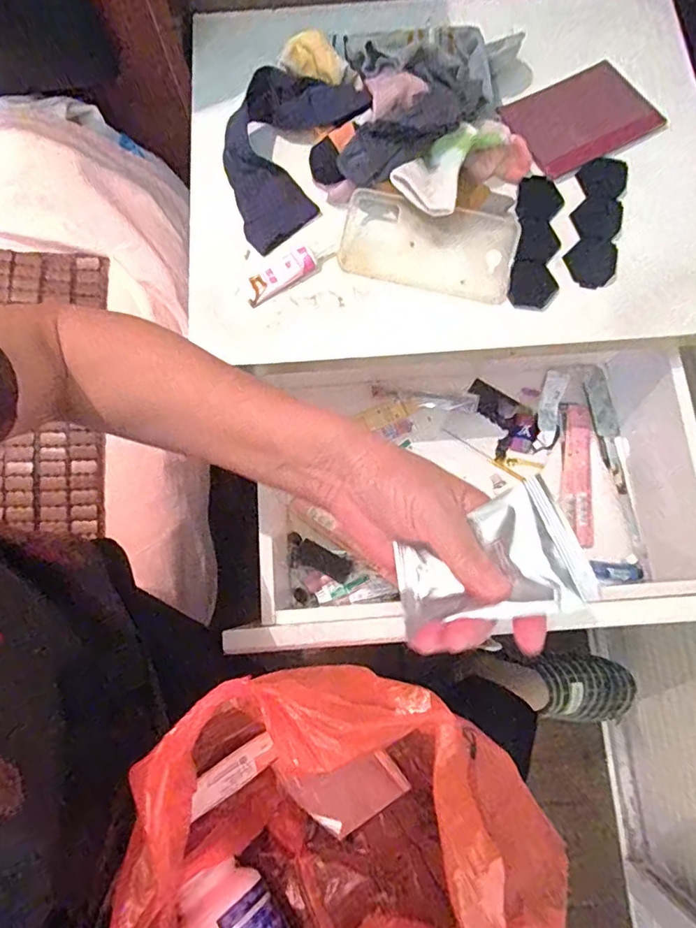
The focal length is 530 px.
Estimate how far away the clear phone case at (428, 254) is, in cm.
51.9
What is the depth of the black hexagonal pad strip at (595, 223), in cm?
52.4
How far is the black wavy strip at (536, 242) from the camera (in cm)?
52.2
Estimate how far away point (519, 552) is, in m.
0.270
